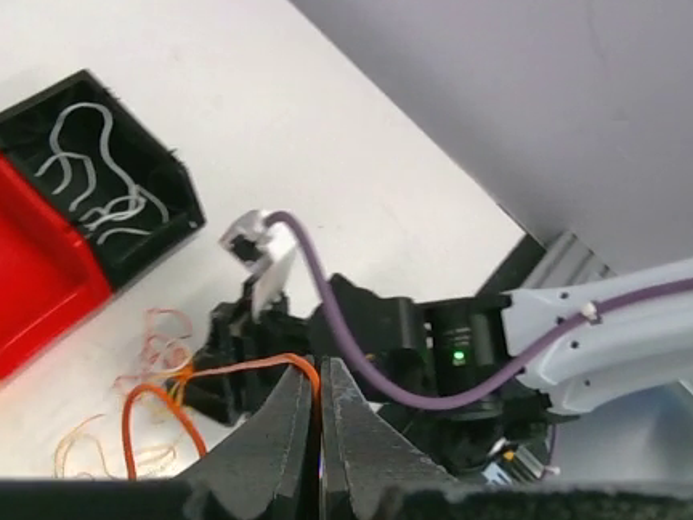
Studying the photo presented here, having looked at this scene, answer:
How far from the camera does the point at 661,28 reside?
25.65 inches

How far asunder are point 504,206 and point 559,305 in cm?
50.8

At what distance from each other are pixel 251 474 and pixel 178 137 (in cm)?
65.9

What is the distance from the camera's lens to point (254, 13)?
0.816 m

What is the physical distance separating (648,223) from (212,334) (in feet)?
1.925

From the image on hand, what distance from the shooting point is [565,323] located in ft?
1.325

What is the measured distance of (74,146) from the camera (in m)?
0.625

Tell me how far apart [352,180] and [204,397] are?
1.153ft

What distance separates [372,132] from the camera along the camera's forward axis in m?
0.812

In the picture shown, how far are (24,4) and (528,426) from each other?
0.692 m

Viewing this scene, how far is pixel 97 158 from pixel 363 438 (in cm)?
60.5

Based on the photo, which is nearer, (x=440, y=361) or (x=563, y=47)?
(x=440, y=361)

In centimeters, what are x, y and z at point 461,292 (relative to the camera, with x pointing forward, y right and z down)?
(74.9, 13.5, 4.1)

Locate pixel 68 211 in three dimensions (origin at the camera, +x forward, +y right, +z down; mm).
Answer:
(526, -239, -41)

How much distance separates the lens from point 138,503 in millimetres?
31

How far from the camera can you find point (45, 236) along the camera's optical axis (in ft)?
1.797

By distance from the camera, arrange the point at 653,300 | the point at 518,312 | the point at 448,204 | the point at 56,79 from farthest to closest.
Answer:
the point at 448,204, the point at 56,79, the point at 518,312, the point at 653,300

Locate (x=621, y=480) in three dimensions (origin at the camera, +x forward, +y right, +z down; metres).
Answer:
(0.713, 0.318, 0.256)

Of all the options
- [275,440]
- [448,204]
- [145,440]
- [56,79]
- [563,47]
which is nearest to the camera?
[275,440]

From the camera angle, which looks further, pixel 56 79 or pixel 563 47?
pixel 563 47

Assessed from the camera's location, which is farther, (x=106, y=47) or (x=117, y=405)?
(x=106, y=47)

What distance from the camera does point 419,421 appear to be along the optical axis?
0.637 meters

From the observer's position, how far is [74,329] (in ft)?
1.855
